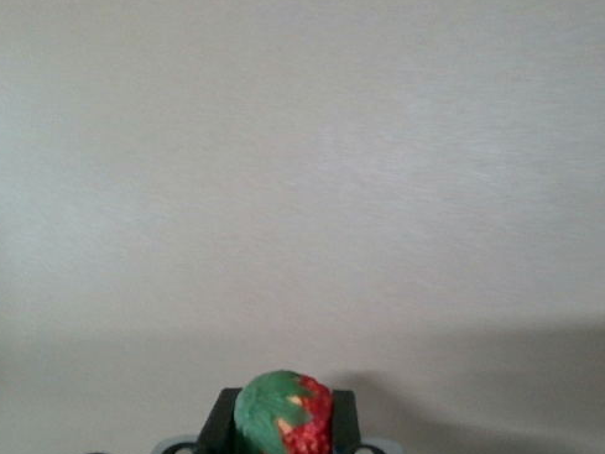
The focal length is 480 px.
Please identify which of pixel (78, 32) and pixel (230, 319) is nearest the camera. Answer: Pixel (230, 319)
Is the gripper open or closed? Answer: Closed around an object.
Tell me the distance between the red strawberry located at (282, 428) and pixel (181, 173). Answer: 12.9 centimetres
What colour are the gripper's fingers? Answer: The gripper's fingers are black.
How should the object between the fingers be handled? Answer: Hold it gently, without squeezing hard.
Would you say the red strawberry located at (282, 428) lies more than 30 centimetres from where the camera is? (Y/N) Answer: N
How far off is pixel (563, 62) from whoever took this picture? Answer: 14.9 centimetres
